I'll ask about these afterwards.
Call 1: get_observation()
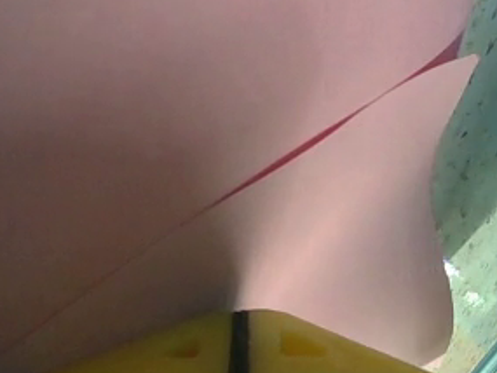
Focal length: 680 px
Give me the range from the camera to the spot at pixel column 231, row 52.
Roughly 6.8 centimeters.

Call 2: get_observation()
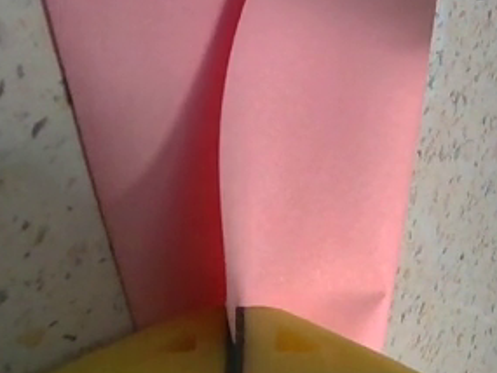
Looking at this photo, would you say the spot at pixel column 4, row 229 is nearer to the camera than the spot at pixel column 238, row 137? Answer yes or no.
Yes.

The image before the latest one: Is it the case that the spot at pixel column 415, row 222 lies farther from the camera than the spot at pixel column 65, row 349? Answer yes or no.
Yes.

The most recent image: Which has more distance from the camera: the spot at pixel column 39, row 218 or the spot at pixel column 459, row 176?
The spot at pixel column 459, row 176.

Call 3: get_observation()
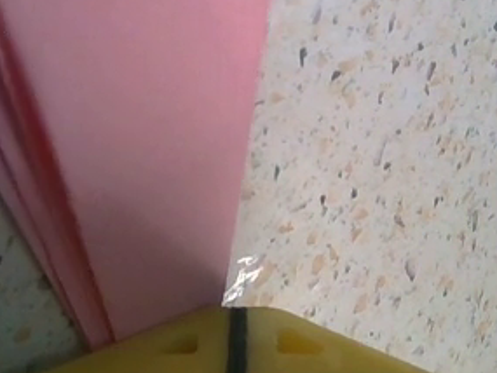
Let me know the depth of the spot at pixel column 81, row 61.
Roughly 6.7 centimeters.

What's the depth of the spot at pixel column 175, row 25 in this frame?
Roughly 7.5 centimeters.

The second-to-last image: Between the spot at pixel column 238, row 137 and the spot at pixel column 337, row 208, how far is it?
Roughly 3.3 centimeters.

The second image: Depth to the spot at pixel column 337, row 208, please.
Roughly 11.6 centimeters.

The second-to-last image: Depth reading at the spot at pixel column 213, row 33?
Roughly 8.0 centimeters.

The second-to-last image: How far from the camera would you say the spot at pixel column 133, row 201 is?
Roughly 7.8 centimeters.

